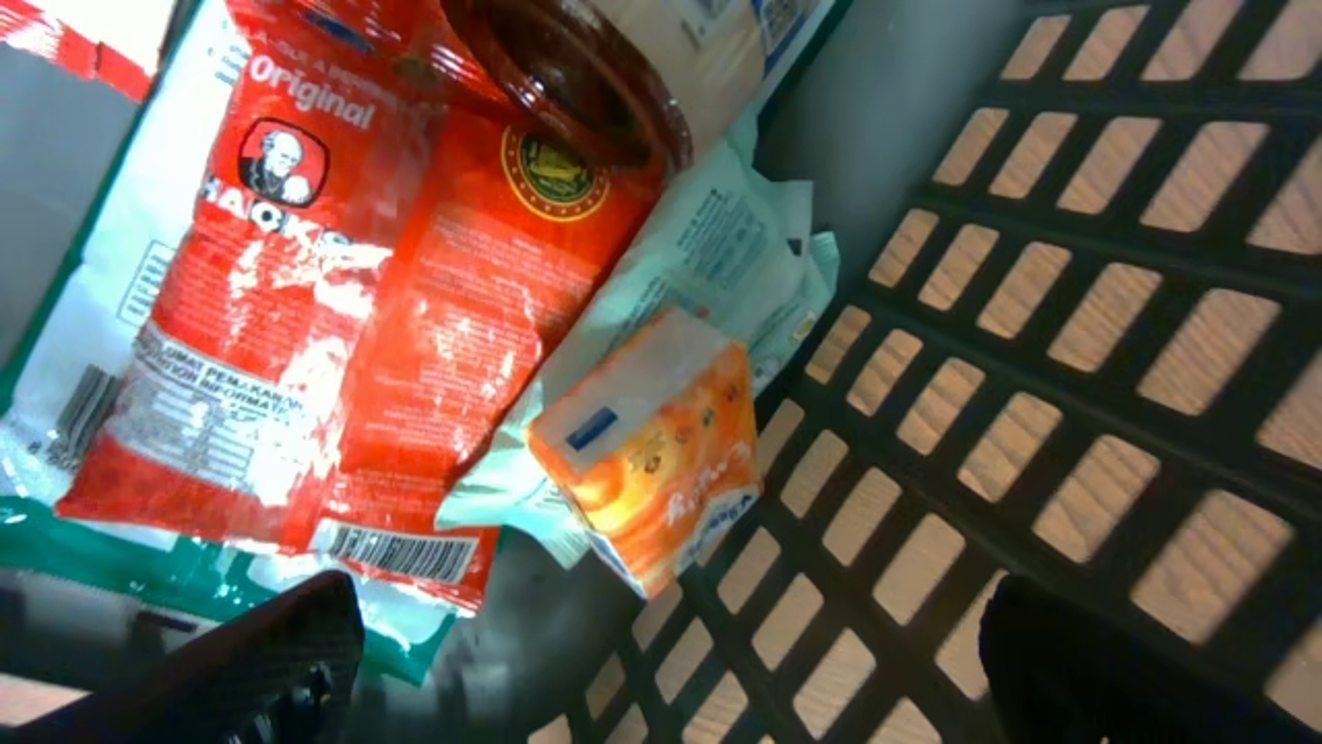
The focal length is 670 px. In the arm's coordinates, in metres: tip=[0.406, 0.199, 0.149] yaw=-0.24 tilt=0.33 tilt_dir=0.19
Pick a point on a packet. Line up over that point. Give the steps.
Packet: at (645, 441)
Going straight down, the gripper lands at: (587, 456)
Error right in the image ≈ 0.013 m
Error up in the image ≈ 0.001 m
Image right, in the arm's axes = (cos(yaw), sin(yaw)) = (cos(-0.24), sin(-0.24)) = (0.971, -0.238)
Image up, in the arm's axes = (-sin(yaw), cos(yaw)) = (0.238, 0.971)
Move = error right · image right + error up · image up = 0.013 · (0.971, -0.238) + 0.001 · (0.238, 0.971) = (0.013, -0.002) m
New position = tip + move = (0.406, 0.199) + (0.013, -0.002) = (0.419, 0.197) m
Distance to move = √(0.013² + (-0.002)²) = 0.013 m
Lined up before moving (within 0.02 m)? 0.013 < 0.02, so yes
